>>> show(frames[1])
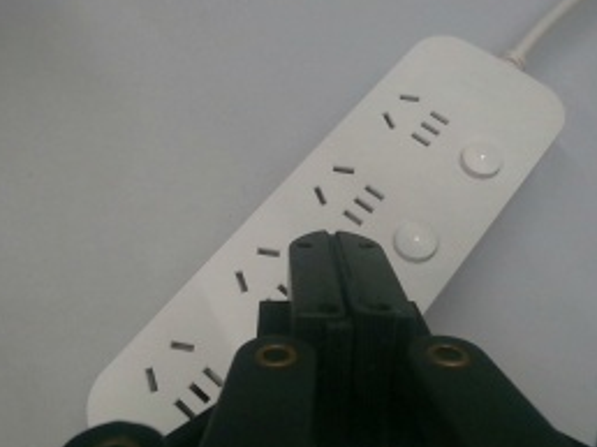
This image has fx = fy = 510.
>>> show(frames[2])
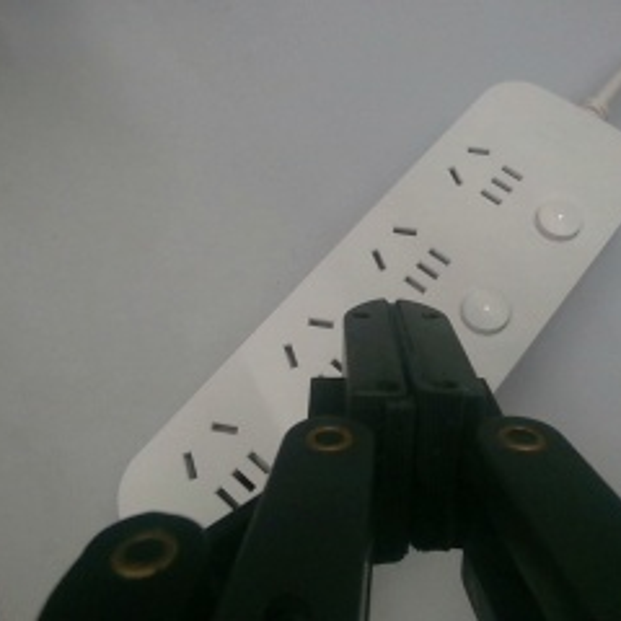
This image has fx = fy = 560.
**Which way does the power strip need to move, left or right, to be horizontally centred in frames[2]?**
left

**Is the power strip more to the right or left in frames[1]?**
right

